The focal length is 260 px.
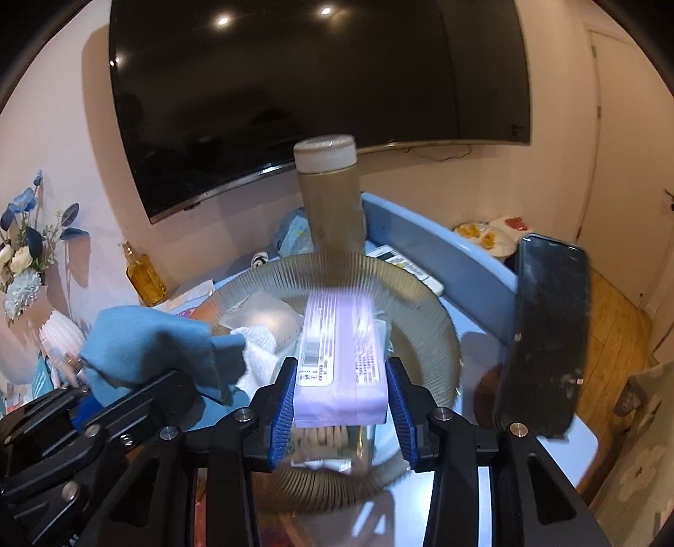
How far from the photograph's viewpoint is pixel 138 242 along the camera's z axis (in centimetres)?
35.6

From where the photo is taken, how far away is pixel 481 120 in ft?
1.419

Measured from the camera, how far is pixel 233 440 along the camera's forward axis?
2.48 inches

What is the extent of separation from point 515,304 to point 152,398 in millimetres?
235

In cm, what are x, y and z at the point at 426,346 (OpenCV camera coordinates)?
(8.2, 4.6, 23.1)

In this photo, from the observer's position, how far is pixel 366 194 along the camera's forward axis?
0.437 metres

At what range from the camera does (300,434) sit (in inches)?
6.86

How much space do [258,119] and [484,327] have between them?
1.307ft

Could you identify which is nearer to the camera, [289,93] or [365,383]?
[365,383]

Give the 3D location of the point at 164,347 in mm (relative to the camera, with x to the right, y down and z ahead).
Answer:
(-62, 18, 76)

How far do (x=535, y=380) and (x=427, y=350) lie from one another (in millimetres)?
107

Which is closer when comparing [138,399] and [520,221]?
[138,399]

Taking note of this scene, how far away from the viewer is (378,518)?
0.153 m

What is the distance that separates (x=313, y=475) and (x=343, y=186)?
0.280m

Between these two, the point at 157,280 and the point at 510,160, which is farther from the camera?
the point at 510,160

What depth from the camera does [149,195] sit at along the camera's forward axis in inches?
10.02

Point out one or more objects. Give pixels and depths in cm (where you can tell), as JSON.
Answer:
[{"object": "white paper towel", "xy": [261, 341], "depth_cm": 21.7}, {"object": "clear packet", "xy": [265, 316]}, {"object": "dark phone", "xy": [543, 336], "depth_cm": 15.8}, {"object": "purple wrapped pack", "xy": [341, 336], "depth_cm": 11.9}, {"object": "tall tumbler", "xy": [331, 197], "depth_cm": 27.9}, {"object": "amber bottle", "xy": [145, 274], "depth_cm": 36.5}]

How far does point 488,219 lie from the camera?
2.674 feet
